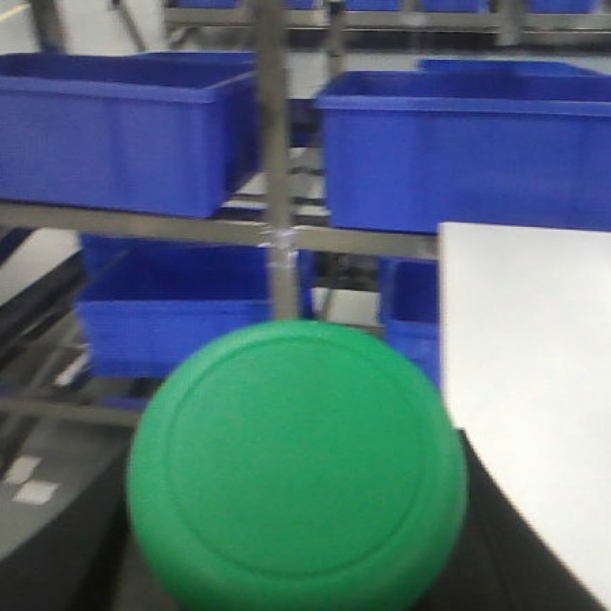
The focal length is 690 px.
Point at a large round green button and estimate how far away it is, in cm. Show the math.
Pixel: (295, 483)
Edge pixels: (146, 554), (445, 415)
Apparent size = sqrt((445 - 146)^2 + (554 - 415)^2) = 330 px
Real size ≈ 3.8 cm
Depth = focal length * real size / apparent size = 690 * 3.8 / 330 = 7.9 cm
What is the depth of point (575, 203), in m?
0.858
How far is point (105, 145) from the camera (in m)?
0.914
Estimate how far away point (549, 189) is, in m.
0.855
